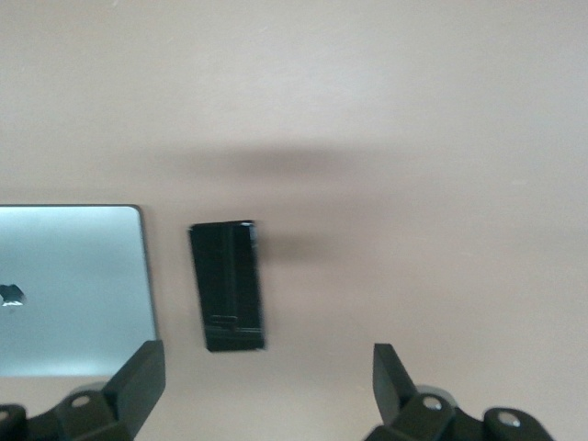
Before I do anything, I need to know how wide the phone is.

6.8 cm

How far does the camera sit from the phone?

40.2 cm

